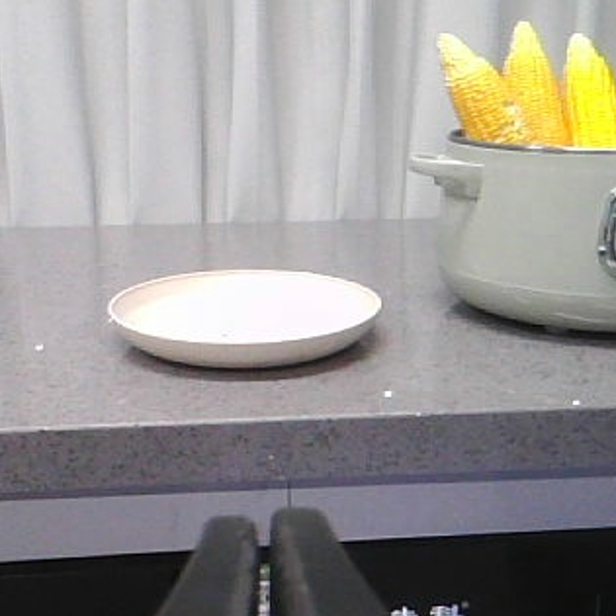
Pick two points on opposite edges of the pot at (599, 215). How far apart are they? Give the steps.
Actual size: about 12.0 cm
Edge pixels: (599, 149), (599, 329)
Size in pixels = 329 - 149 = 180 px
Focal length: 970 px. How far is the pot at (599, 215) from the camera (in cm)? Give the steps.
Depth = focal length * actual size / size in pixels = 970 * 12.0 / 180 = 64.7 cm
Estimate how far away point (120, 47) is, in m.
1.099
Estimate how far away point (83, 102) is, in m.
1.110
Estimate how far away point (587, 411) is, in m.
0.563
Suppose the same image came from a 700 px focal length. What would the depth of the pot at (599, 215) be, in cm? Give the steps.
Depth = focal length * actual size / size in pixels = 700 * 12.0 / 180 = 46.7 cm
